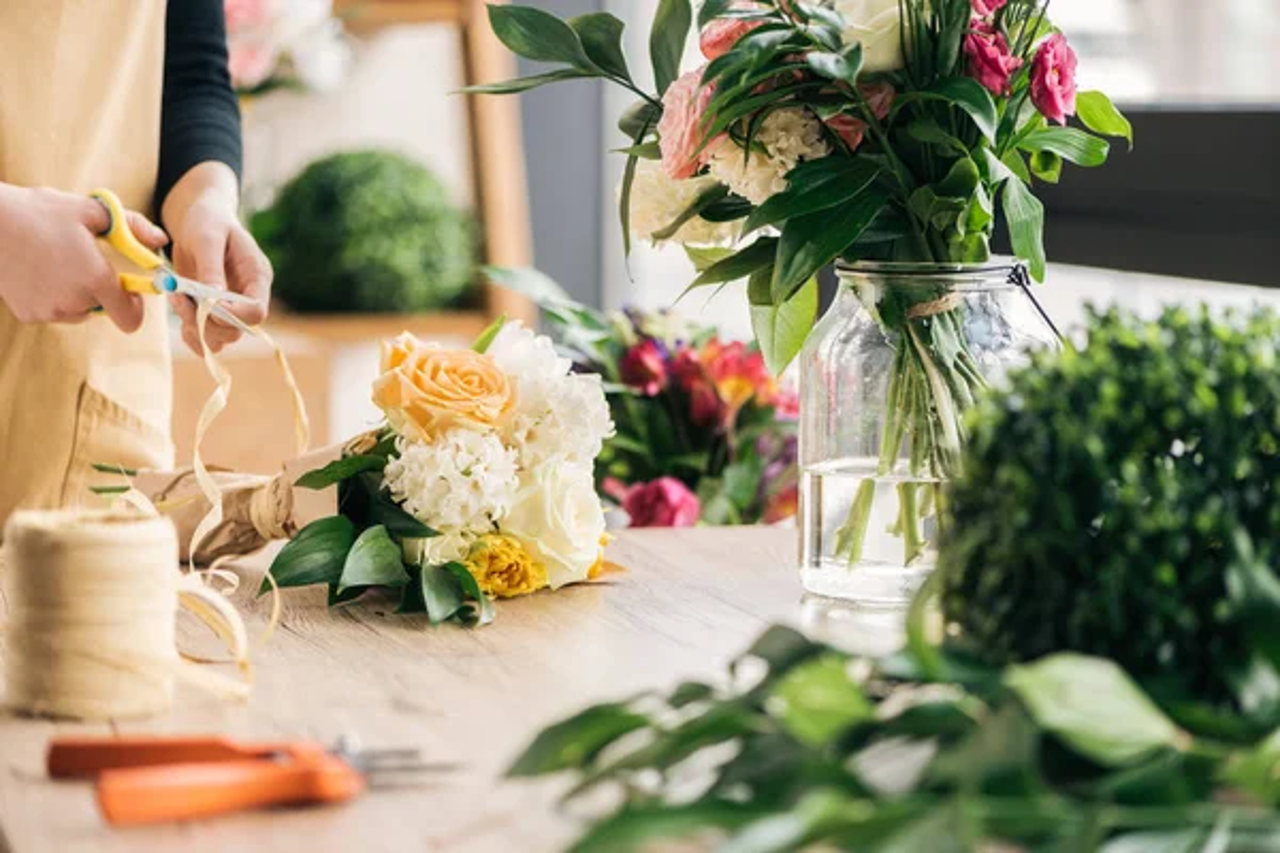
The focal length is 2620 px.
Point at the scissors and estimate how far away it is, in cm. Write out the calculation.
Location: (161, 267)
Edge pixels: (90, 197), (250, 333)
Apparent size = √((250 − 90)² + (333 − 197)²) = 210 px
Real size ≈ 13.4 cm
Depth = focal length × real size ÷ apparent size = 2620 × 13.4 ÷ 210 = 167.2 cm
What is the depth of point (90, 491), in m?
1.905
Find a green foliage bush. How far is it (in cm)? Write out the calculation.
Location: (368, 237)
Edge pixels: (252, 224), (474, 246)
Apparent size = √((474 − 252)² + (246 − 224)²) = 223 px
Real size ≈ 27.7 cm
Depth = focal length × real size ÷ apparent size = 2620 × 27.7 ÷ 223 = 325.4 cm
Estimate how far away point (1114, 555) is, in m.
1.237
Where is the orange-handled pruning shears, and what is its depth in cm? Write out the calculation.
Location: (218, 773)
Edge pixels: (52, 777), (449, 768)
Apparent size = √((449 − 52)² + (777 − 768)²) = 397 px
Real size ≈ 18.7 cm
Depth = focal length × real size ÷ apparent size = 2620 × 18.7 ÷ 397 = 123.4 cm
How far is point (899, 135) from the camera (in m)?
1.518
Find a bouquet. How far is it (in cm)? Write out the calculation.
Location: (464, 480)
Edge pixels: (263, 587), (600, 382)
Apparent size = √((600 − 263)² + (587 − 382)²) = 394 px
Real size ≈ 24.0 cm
Depth = focal length × real size ÷ apparent size = 2620 × 24.0 ÷ 394 = 159.6 cm
